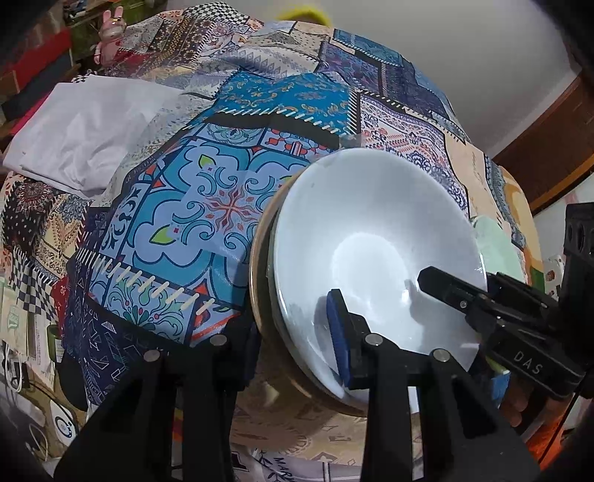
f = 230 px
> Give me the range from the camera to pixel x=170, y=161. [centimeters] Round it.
16 centimeters
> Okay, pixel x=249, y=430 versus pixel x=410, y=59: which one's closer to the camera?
Pixel x=249, y=430
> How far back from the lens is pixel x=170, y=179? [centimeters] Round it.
15 centimeters
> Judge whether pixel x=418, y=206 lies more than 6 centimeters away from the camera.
Yes
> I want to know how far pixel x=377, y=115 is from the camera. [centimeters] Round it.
28 centimeters
